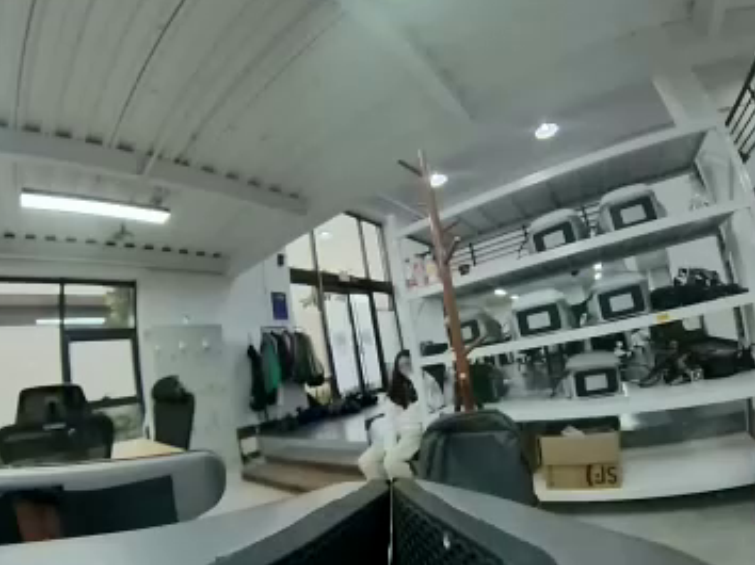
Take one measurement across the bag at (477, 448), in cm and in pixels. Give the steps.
True size ≈ 27.9 cm
Edge pixels: (423, 436), (529, 461)
Size in pixels = √((529 − 423)² + (461 − 436)²) = 109 px
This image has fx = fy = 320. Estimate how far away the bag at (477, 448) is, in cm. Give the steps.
Distance from the camera = focal length × true size ÷ size in pixels = 320 × 27.9 ÷ 109 = 81.9 cm
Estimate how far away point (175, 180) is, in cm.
216.8
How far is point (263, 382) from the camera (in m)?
4.20
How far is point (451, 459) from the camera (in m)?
0.82
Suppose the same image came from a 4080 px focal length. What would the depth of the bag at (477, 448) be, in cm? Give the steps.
Distance from the camera = focal length × true size ÷ size in pixels = 4080 × 27.9 ÷ 109 = 1044.3 cm
